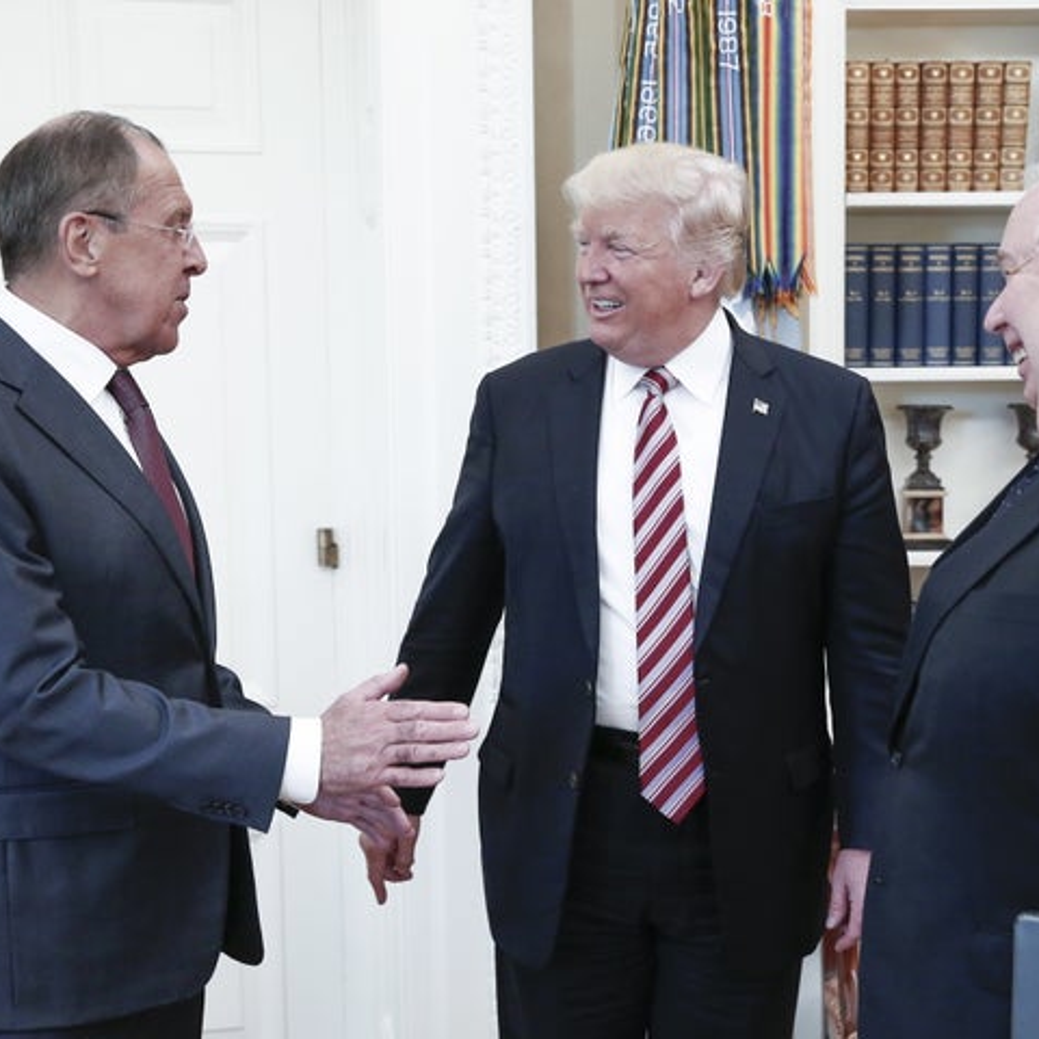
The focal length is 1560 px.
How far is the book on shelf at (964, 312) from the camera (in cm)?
324.8
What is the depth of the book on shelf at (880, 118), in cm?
318.2
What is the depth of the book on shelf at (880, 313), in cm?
323.6
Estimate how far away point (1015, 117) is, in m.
3.20
